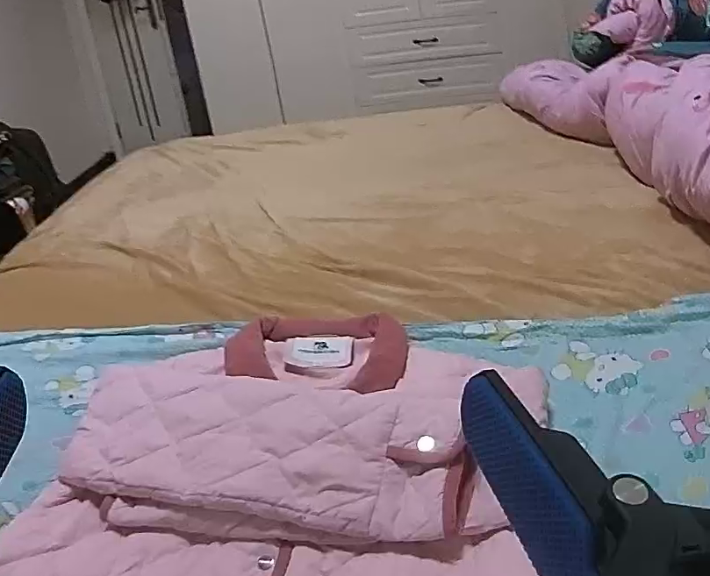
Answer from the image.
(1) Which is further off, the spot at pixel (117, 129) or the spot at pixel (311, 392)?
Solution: The spot at pixel (117, 129)
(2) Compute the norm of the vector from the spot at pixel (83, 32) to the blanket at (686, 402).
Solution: 3614 mm
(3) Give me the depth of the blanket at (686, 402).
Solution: 558 mm
